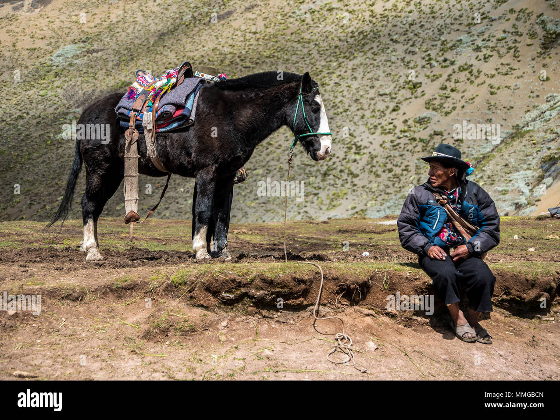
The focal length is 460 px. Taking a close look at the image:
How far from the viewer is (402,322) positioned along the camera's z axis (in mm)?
5221

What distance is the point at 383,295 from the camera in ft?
17.4

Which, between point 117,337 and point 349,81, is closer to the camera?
point 117,337

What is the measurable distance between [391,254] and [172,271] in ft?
13.6

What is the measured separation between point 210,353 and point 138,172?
3644 mm

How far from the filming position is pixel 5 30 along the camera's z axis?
131ft

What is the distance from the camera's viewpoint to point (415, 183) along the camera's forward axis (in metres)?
18.8

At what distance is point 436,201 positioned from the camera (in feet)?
16.6

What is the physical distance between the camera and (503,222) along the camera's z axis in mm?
13655

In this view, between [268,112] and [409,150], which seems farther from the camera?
[409,150]

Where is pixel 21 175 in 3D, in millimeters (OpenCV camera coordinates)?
(-12617, -1679, 22440)

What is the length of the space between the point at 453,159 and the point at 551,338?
2.29 metres

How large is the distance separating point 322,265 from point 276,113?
8.07 feet

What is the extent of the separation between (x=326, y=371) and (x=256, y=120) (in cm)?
380

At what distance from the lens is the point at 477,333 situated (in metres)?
4.95

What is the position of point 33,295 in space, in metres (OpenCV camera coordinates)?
(-2.63, 0.92, 4.91)

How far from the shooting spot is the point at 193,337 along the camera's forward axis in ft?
15.3

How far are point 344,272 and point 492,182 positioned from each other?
14536 millimetres

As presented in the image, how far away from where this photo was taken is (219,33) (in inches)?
1309

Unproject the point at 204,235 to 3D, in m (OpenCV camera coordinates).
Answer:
(-1.08, 0.37, 6.55)
